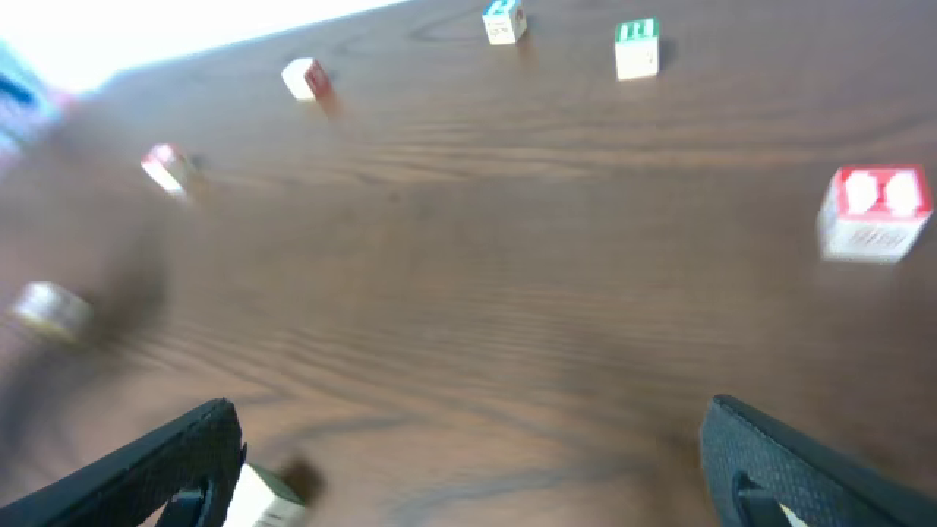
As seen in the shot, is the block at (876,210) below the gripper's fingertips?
Nope

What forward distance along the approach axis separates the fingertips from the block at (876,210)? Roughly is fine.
0.12 m

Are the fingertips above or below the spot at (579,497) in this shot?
Above

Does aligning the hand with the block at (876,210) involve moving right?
Yep

